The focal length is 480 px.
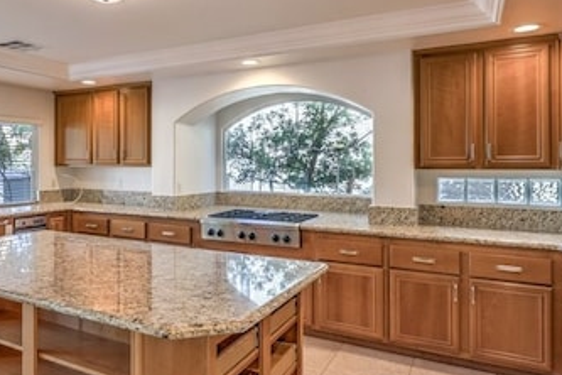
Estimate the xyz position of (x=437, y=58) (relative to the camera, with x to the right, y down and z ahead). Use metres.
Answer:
(1.11, -0.94, 3.73)

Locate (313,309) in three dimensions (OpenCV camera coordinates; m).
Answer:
(0.22, 0.94, 3.73)

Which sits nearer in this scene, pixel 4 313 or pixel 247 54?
pixel 4 313

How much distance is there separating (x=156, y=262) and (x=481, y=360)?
229cm

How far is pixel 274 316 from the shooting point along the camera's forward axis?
6.81 ft

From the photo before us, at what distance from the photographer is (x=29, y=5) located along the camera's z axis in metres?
2.78

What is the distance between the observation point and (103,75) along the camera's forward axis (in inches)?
173

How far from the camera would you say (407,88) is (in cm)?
378

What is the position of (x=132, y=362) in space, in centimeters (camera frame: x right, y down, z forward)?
(-53, 62, 163)

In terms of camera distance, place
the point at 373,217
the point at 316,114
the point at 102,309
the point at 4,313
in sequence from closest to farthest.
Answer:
the point at 102,309 < the point at 4,313 < the point at 373,217 < the point at 316,114

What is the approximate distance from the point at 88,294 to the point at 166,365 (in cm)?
39

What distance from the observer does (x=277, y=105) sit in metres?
4.91

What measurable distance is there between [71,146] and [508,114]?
13.8 feet

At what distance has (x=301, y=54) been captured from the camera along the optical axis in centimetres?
377

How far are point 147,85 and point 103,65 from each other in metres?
0.53

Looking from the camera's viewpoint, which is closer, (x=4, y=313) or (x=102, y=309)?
(x=102, y=309)

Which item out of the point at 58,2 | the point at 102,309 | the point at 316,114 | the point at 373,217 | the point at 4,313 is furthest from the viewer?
the point at 316,114

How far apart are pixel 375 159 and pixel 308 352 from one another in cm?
156

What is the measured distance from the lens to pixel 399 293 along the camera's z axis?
3496 millimetres

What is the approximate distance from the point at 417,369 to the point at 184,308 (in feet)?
7.56

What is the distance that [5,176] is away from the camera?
4.71m

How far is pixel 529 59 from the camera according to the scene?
351 centimetres

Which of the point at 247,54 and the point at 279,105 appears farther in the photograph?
the point at 279,105
